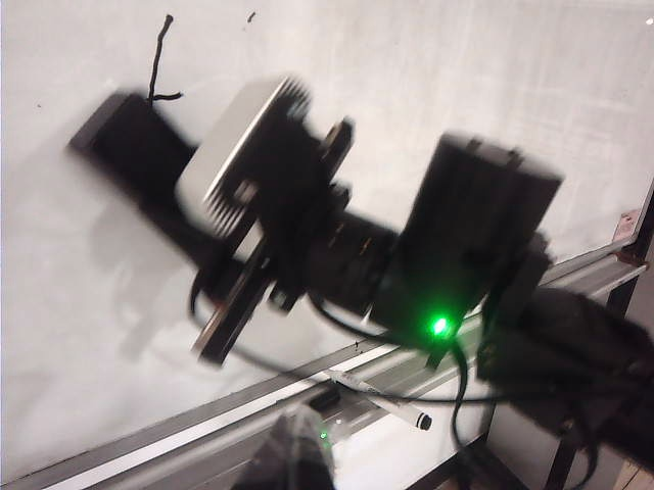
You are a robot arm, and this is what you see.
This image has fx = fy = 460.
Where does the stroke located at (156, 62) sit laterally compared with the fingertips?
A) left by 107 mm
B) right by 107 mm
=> A) left by 107 mm
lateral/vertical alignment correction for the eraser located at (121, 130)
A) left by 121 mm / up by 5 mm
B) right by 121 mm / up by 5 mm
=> A) left by 121 mm / up by 5 mm
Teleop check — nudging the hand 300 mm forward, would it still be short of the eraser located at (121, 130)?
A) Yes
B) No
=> B) No
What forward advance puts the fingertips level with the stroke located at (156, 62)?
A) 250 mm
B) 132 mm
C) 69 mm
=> A) 250 mm
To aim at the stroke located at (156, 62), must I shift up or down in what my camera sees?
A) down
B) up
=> B) up
